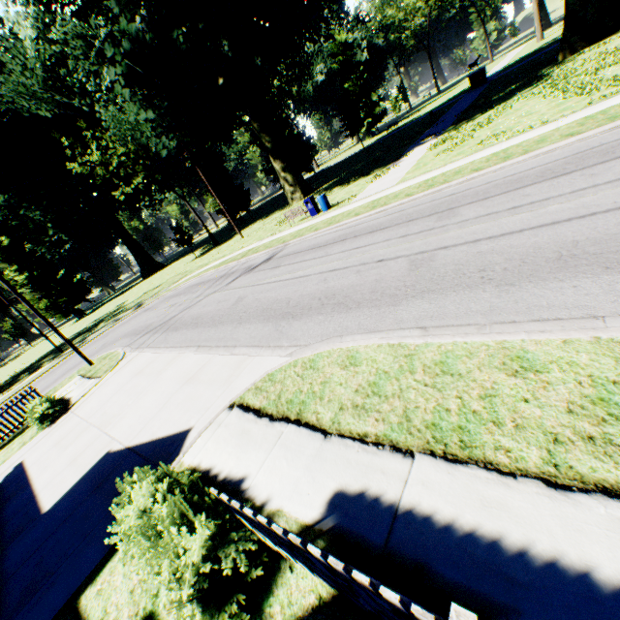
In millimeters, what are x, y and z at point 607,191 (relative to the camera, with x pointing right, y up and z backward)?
(6040, 2406, -6285)

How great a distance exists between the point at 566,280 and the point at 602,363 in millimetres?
1956

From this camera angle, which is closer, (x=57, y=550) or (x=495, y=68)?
(x=57, y=550)

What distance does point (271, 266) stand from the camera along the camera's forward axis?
50.5 ft

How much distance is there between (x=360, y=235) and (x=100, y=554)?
446 inches

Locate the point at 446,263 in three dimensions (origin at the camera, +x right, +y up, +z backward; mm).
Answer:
(3149, 1087, -7172)

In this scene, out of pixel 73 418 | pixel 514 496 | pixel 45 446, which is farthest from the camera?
pixel 73 418

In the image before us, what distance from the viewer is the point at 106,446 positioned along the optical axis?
8172mm

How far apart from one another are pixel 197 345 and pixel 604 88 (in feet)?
60.8

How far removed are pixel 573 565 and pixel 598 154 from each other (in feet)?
31.6

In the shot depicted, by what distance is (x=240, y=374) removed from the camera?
300 inches

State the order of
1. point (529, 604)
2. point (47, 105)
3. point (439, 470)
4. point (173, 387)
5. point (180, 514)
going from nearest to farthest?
point (529, 604) → point (439, 470) → point (180, 514) → point (173, 387) → point (47, 105)

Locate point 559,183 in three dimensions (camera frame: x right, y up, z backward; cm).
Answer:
(610, 309, -758)

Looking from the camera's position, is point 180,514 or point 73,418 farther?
point 73,418

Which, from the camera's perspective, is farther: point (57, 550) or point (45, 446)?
point (45, 446)

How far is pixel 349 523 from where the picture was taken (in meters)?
3.39

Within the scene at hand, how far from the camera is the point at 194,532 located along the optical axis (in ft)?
12.7

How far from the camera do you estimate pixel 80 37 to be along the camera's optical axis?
19.0 m

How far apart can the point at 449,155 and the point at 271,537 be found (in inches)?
715

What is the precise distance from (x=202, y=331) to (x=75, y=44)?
20.0m

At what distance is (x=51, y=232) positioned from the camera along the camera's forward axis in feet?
159

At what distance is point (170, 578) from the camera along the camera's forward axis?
355 cm

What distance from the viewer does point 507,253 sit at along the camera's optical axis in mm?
6270
